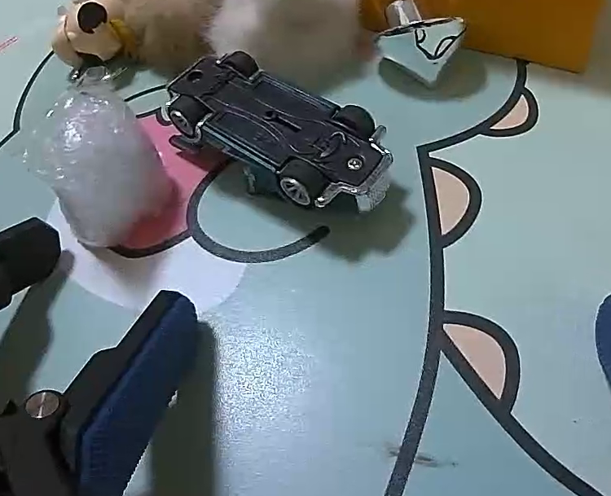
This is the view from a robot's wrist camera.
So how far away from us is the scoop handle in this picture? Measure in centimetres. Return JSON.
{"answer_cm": null}
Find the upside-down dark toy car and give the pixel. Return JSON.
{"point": [279, 129]}
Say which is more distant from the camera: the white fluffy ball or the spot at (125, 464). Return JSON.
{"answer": "white fluffy ball"}
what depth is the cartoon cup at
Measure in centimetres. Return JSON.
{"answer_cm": null}
